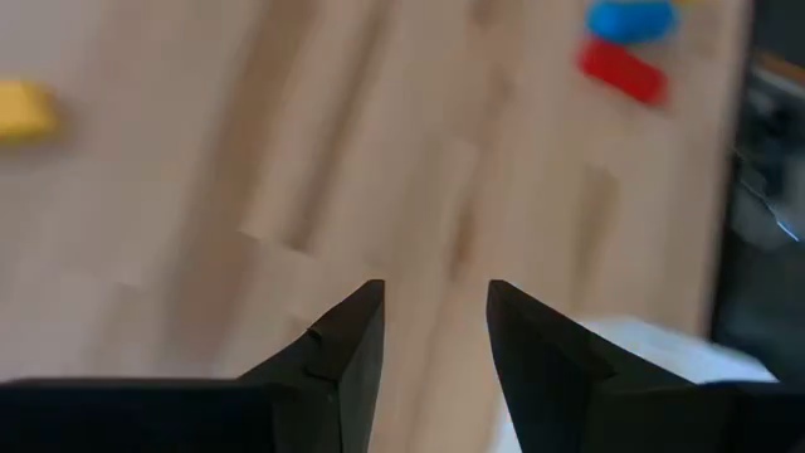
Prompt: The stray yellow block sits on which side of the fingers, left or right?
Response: Left

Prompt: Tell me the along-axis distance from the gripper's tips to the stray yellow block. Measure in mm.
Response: ~133 millimetres

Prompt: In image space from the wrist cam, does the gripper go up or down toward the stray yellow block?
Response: Up

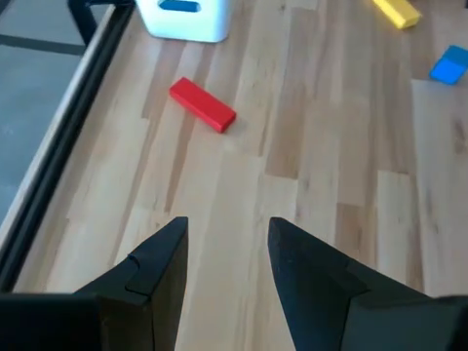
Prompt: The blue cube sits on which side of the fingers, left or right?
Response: Right

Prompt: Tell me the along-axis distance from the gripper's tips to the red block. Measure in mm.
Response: ~311 millimetres

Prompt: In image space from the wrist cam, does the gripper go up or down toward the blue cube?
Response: Up

